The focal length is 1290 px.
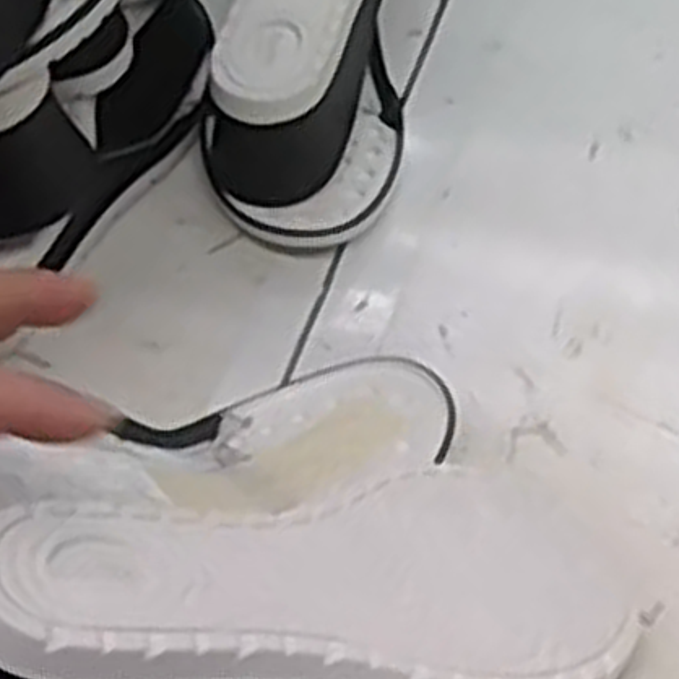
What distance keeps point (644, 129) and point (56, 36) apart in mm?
277

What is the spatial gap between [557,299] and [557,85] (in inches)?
4.94

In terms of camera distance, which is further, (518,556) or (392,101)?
(392,101)

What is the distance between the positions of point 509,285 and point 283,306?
0.093 m

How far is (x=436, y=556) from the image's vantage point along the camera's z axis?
380mm

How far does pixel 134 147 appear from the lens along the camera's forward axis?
0.554 meters

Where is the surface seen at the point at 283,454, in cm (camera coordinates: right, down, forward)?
(-2.0, 4.0, 45.9)

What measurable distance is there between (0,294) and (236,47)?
0.682 feet

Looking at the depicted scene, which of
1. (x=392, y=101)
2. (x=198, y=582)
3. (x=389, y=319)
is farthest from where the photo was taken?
(x=392, y=101)

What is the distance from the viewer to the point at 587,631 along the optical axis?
0.386 m

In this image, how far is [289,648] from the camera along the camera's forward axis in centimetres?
32.7

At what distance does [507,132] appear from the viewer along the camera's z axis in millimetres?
573

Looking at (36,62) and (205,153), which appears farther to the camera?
(205,153)

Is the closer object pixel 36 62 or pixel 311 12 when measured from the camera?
pixel 36 62

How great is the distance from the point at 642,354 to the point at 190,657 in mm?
247

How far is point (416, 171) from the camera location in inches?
22.00

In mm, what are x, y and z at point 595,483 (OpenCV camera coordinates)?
(92, 51, 466)

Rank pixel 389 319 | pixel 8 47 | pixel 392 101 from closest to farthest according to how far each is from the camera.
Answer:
pixel 8 47 < pixel 389 319 < pixel 392 101

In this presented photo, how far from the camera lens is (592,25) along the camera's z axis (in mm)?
613

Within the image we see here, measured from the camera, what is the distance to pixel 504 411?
48.5 centimetres

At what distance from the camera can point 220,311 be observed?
0.531 m

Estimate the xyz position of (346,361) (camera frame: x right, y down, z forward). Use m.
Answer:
(0.003, 0.008, 0.506)

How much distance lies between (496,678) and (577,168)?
0.270 m
